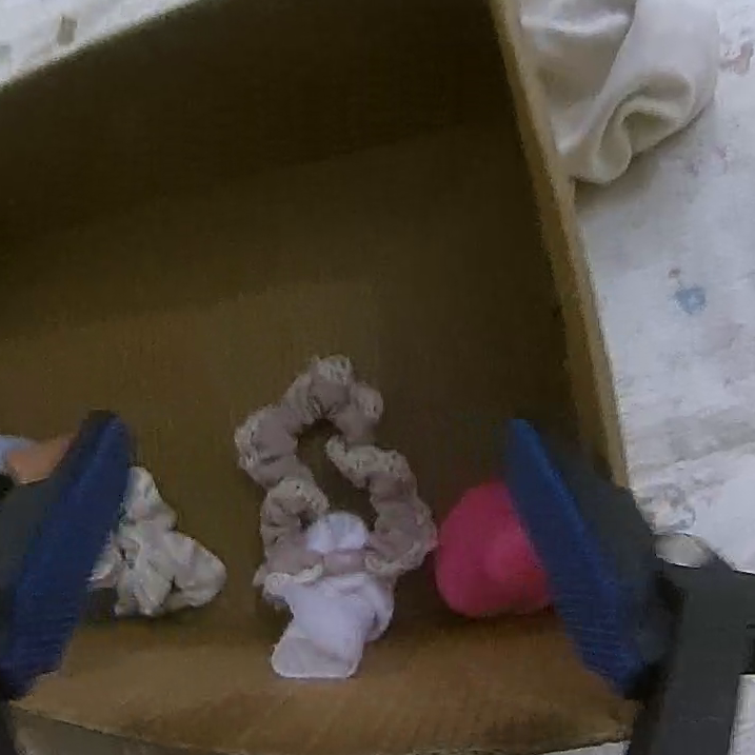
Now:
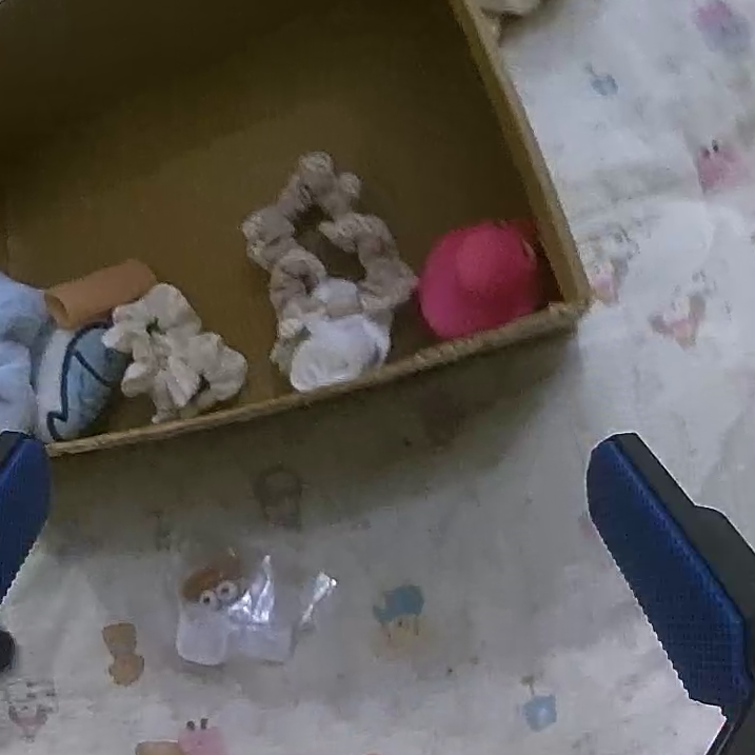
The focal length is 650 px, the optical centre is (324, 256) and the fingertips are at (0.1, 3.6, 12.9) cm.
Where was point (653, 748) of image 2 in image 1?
out of view
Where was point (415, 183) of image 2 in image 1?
[453, 402]
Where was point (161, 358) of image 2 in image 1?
[128, 556]
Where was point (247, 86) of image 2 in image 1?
[264, 233]
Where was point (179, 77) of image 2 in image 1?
[184, 200]
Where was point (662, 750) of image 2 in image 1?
out of view
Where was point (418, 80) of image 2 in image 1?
[474, 270]
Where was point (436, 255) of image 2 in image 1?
[462, 512]
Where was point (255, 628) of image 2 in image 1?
out of view
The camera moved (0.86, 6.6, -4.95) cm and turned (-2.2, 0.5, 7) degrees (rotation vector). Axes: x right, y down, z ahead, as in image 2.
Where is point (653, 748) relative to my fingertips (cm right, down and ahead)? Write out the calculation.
Match in image 1: out of view, so can't triangulate
Estimated depth ≈ 12.2 cm
Right of the camera ≈ 9.0 cm
Down from the camera ≈ 13.5 cm
From the fingertips = (right, down, depth) - fingertips = (9.0, 13.5, 12.2) - (0.1, 3.6, 12.9) = (8.9, 9.9, -0.7) cm
Is that point where the fingertips would close? no
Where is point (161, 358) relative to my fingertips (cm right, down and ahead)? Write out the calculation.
Match in image 1: (128, 556)
Lens distortion: too large to triangulate
Estimated depth ≈ 26.4 cm
Right of the camera ≈ -6.8 cm
Down from the camera ≈ 4.3 cm
From the fingertips = (right, down, depth) - fingertips = (-6.8, 4.3, 26.4) - (0.1, 3.6, 12.9) = (-6.9, 0.7, 13.5) cm
Is that point where the fingertips would close? no
